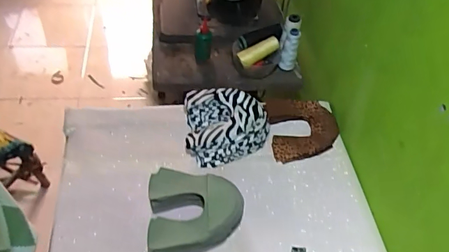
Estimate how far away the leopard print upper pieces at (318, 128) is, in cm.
93.3
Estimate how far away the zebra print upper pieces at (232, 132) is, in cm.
89.4
